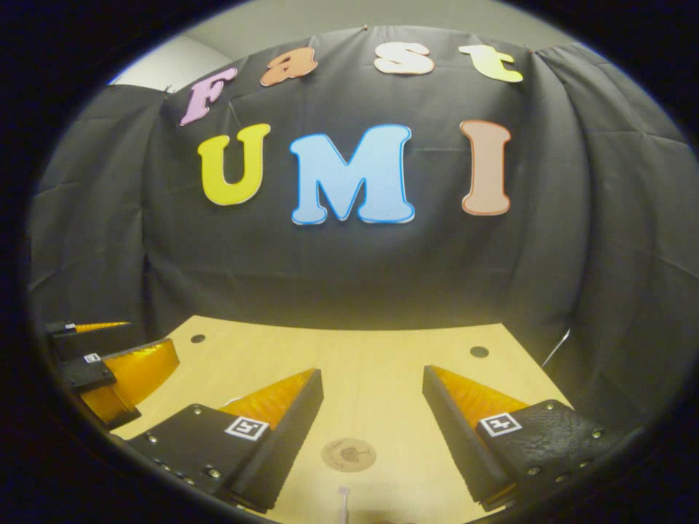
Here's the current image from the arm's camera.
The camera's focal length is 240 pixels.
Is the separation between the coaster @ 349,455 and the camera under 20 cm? No
